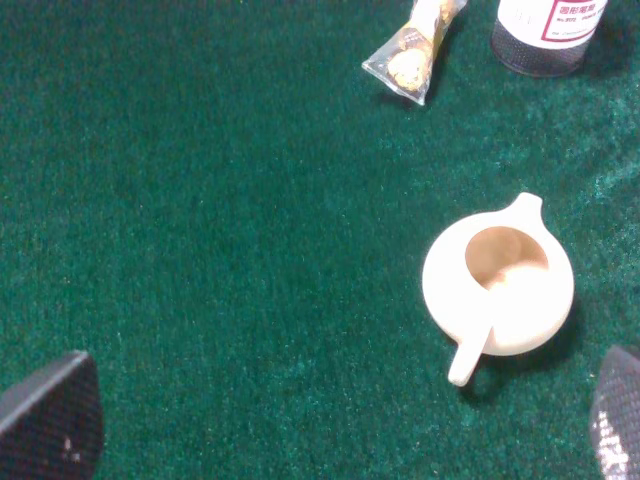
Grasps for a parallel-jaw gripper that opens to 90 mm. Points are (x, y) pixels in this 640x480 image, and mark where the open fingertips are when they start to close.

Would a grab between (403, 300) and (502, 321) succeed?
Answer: No

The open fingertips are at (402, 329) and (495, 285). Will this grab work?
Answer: Yes

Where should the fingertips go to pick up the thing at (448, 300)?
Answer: [[497, 287], [544, 372]]

